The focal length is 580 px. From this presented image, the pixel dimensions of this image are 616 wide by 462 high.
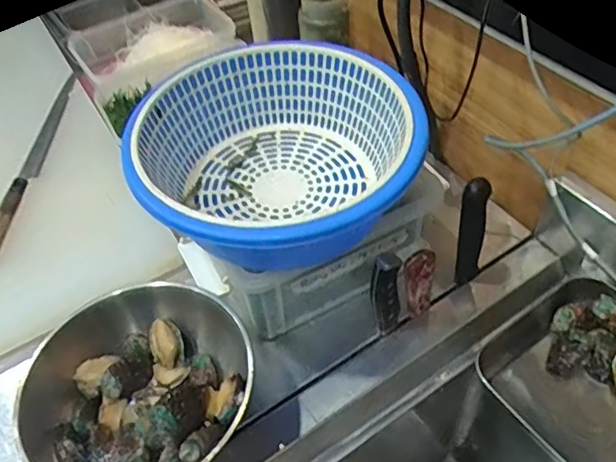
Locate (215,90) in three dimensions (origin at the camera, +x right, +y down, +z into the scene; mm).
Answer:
(-105, -159, 660)

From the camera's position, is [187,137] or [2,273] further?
[2,273]

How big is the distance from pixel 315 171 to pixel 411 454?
413 mm

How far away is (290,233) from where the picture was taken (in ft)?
1.558

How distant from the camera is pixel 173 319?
2.035ft

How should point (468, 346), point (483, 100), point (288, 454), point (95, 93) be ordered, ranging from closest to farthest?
point (288, 454) → point (468, 346) → point (483, 100) → point (95, 93)

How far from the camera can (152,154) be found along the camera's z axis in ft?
1.913

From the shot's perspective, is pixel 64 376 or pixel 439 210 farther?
pixel 439 210

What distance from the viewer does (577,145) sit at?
0.629m

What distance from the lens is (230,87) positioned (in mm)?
668

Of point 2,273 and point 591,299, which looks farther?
point 2,273

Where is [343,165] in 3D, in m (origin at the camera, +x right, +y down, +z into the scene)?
(0.040, -0.072, 0.647)

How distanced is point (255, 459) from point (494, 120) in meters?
0.493

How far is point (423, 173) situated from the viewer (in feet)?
2.135

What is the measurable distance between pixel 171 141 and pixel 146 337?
214mm

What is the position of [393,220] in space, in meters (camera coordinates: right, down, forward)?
(0.090, -0.011, 0.615)

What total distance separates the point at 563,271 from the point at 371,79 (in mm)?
328

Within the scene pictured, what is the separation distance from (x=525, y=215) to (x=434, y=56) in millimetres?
243

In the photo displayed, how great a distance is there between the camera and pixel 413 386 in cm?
62.1

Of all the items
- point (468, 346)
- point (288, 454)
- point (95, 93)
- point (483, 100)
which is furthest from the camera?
point (95, 93)

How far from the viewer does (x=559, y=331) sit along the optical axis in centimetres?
64.8

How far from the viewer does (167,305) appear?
24.03 inches

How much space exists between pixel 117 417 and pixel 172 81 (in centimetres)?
35.4
